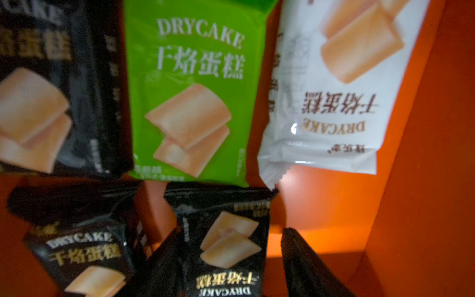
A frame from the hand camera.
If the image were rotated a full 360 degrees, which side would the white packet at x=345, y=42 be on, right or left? Right
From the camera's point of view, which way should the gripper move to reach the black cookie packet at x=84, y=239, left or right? Left
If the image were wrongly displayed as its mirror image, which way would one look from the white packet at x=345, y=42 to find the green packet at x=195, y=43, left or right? Right
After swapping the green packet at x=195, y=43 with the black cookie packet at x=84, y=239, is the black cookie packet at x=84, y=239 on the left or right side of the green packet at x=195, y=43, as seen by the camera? Right
